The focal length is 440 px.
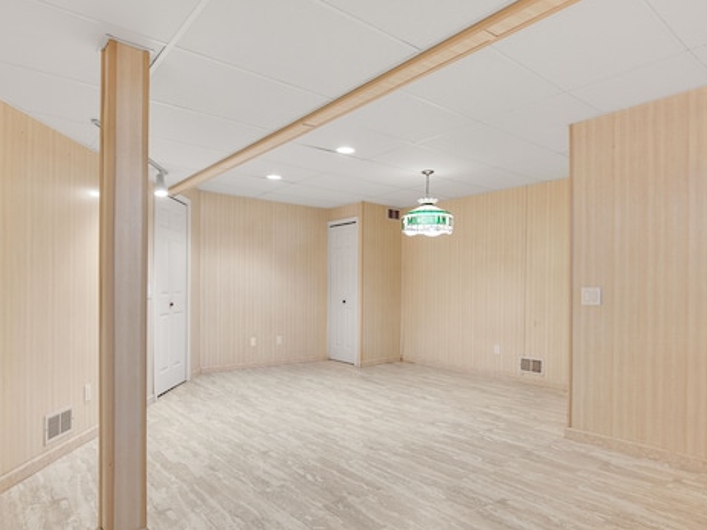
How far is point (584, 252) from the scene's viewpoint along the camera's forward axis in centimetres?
389

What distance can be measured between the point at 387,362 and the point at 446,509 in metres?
4.90

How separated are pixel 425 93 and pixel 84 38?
2126 mm

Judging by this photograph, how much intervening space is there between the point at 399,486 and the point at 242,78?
114 inches

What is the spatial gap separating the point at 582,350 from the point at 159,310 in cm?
444

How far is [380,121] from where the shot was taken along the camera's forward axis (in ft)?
12.2

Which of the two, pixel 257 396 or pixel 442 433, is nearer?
pixel 442 433

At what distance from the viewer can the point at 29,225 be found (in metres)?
2.99

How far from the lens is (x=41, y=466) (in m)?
3.00

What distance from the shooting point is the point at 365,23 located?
2317 mm

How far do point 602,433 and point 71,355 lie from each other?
4.42 m

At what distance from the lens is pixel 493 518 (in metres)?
2.52

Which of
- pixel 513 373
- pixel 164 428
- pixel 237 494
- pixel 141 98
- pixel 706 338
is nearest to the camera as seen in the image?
pixel 141 98

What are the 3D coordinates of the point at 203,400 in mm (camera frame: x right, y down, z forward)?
(-1734, 1569, 4865)

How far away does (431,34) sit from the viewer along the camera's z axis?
7.98 feet

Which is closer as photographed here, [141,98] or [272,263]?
[141,98]

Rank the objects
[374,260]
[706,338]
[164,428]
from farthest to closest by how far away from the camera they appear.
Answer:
[374,260]
[164,428]
[706,338]

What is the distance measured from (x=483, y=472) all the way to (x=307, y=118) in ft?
9.78

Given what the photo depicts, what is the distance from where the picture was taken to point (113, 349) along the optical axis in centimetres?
208

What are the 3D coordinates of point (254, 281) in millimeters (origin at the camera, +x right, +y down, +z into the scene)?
(-1606, 278, 6902)

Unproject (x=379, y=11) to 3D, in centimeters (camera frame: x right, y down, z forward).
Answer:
(12, -123, 222)

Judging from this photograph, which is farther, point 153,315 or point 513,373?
point 513,373

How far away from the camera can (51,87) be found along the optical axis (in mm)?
2782
